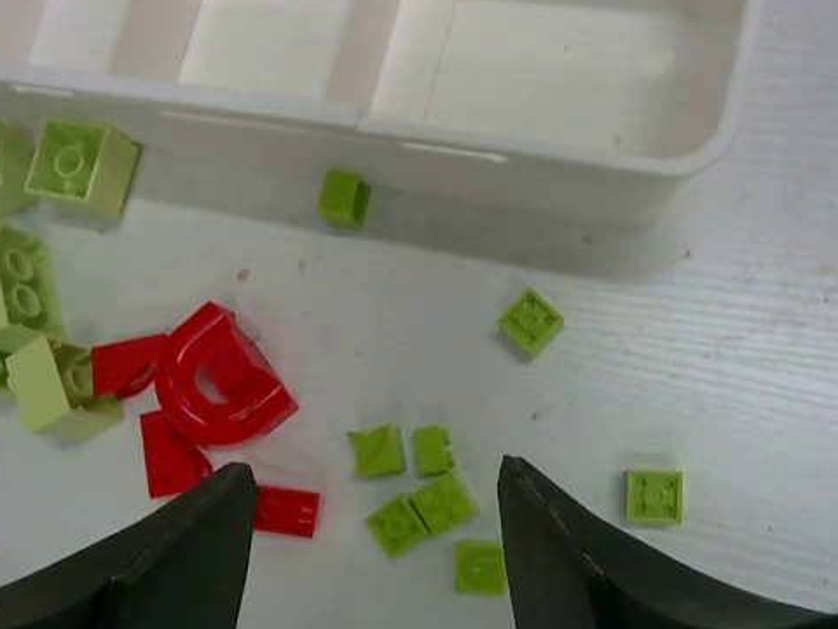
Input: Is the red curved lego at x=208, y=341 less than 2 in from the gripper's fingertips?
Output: No.
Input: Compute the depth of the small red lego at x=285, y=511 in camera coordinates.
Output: 9.4 in.
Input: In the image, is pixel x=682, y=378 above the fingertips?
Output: Yes.
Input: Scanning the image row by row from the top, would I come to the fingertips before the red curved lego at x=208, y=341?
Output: No.
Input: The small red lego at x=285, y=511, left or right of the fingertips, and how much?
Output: 1.3 in left.
